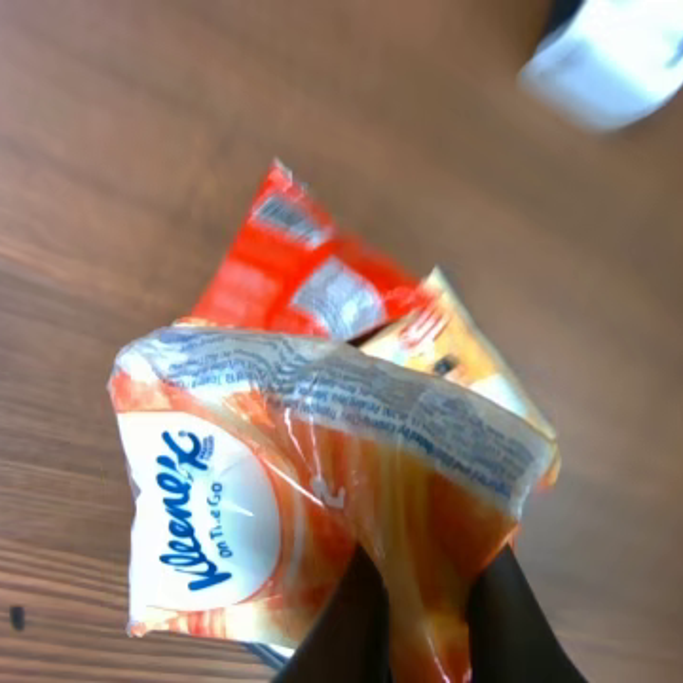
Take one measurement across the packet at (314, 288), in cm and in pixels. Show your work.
Actual size ≈ 9.1 cm
Edge pixels: (234, 243), (380, 325)
Apparent size = sqrt((380 - 234)^2 + (325 - 243)^2) = 167 px
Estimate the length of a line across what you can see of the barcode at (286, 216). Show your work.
Actual size ≈ 3.8 cm
Edge pixels: (259, 203), (324, 234)
Apparent size = sqrt((324 - 259)^2 + (234 - 203)^2) = 72 px
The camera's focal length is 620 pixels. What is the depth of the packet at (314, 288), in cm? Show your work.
Distance = focal length * actual size / apparent size = 620 * 9.1 / 167 = 33.8 cm
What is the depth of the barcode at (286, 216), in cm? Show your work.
Distance = focal length * actual size / apparent size = 620 * 3.8 / 72 = 32.7 cm
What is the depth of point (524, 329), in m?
0.412
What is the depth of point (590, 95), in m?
0.406
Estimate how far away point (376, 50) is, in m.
0.343
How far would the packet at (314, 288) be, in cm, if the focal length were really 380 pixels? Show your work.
Distance = focal length * actual size / apparent size = 380 * 9.1 / 167 = 20.7 cm
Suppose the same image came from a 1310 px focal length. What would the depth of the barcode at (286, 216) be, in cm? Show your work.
Distance = focal length * actual size / apparent size = 1310 * 3.8 / 72 = 69.1 cm
